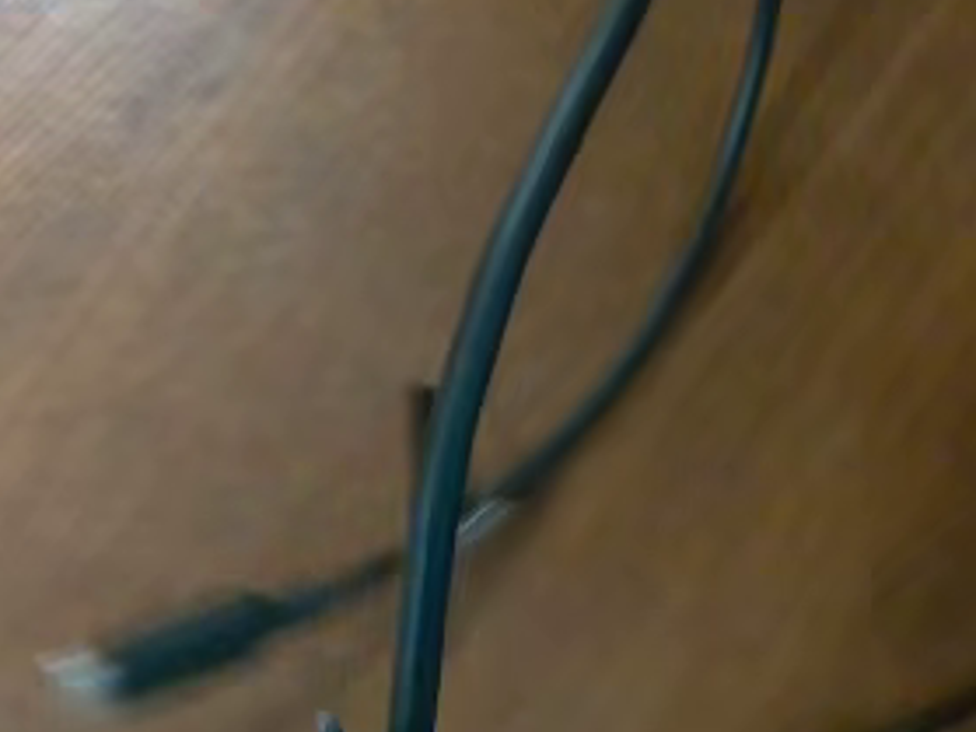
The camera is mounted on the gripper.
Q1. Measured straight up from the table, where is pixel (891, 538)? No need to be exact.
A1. It's 0 mm up.

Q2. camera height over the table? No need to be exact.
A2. It's 196 mm up.

